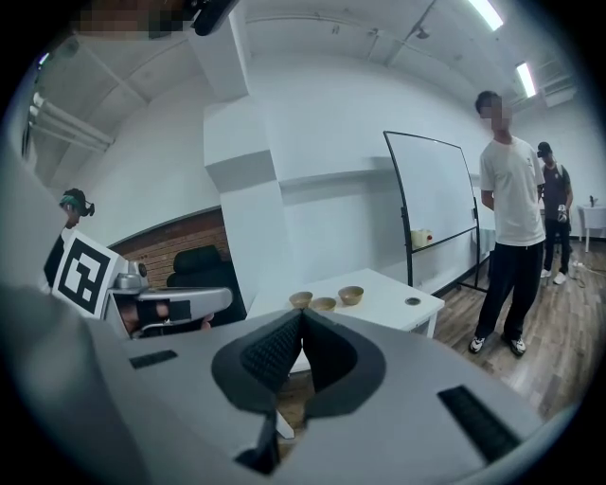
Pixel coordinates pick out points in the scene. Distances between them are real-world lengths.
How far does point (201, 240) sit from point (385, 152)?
1630 millimetres

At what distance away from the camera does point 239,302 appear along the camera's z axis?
2.980ft

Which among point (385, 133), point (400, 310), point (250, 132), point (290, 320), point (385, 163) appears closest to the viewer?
point (290, 320)

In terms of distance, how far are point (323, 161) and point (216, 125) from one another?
2.419ft

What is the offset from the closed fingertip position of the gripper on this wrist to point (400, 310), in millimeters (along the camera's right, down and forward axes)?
(373, 213, 336)

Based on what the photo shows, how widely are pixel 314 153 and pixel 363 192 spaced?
49.9cm

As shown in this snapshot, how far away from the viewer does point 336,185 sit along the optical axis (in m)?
1.07

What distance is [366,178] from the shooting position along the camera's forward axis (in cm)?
108.4

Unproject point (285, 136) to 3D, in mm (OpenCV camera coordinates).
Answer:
(-119, -722, 874)

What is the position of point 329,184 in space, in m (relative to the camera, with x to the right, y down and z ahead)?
(0.215, -0.432, 1.062)

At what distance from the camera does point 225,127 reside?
669 millimetres

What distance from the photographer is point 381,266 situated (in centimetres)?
113.9

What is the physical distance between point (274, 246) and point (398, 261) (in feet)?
3.60

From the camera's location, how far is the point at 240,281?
86.8 centimetres

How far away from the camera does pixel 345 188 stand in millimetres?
1075

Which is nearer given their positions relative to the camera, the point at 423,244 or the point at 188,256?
the point at 423,244

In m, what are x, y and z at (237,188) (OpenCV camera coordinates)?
(-0.417, -0.324, 0.839)

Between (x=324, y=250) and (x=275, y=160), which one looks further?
(x=324, y=250)

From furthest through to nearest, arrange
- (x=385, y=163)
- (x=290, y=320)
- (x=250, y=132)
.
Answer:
(x=385, y=163) > (x=250, y=132) > (x=290, y=320)

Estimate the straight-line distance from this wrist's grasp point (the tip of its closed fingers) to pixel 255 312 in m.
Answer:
0.66

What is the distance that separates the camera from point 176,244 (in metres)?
0.98

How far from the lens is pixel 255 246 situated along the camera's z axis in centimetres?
86.8

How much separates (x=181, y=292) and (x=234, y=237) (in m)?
0.81

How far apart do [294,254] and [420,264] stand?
1257 millimetres

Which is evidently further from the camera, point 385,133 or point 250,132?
point 385,133

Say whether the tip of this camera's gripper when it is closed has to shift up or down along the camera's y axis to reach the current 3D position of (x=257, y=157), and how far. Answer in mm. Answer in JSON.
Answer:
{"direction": "up", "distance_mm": 515}

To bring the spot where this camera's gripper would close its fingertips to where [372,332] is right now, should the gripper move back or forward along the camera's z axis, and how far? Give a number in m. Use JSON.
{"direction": "back", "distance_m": 0.040}
